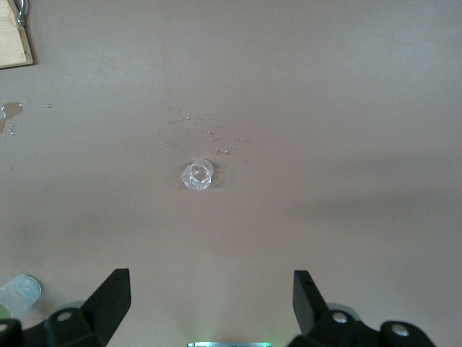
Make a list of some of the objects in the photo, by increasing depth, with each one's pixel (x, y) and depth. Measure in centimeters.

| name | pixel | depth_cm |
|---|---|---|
| clear glass cup | [198, 175] | 54.1 |
| clear glass cup | [19, 294] | 58.7 |

